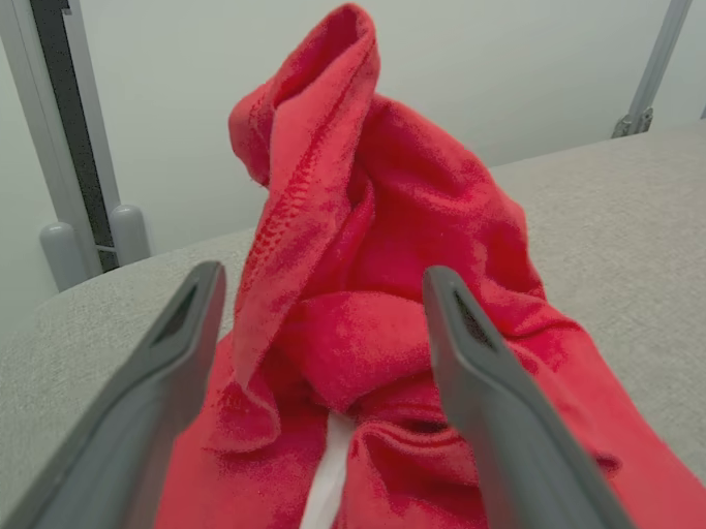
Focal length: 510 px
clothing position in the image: <384, 226>
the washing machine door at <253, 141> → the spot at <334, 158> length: can't see any washing machine door
